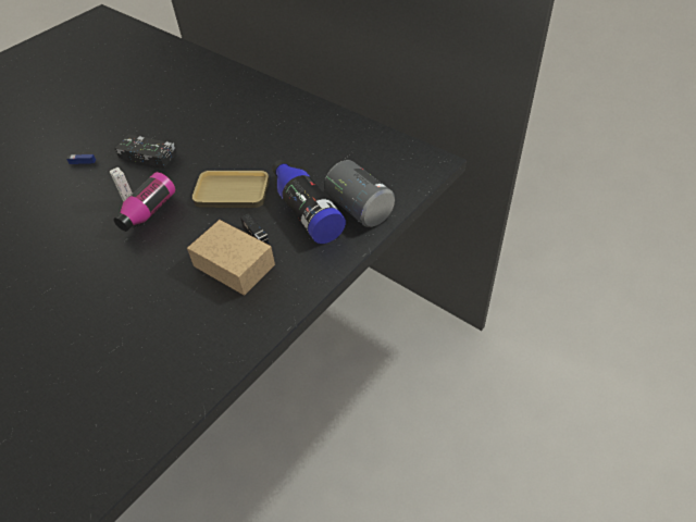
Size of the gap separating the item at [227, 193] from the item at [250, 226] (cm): 4.2 centimetres
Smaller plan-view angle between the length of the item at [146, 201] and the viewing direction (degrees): 31°
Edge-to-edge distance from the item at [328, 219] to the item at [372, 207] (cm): 0.8 centimetres
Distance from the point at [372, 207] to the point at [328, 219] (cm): 7.5 centimetres
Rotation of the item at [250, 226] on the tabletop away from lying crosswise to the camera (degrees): 56°
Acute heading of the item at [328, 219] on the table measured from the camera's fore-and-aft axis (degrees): 27°
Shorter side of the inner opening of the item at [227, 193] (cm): 7.8 centimetres
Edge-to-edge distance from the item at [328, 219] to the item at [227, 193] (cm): 1.6 centimetres
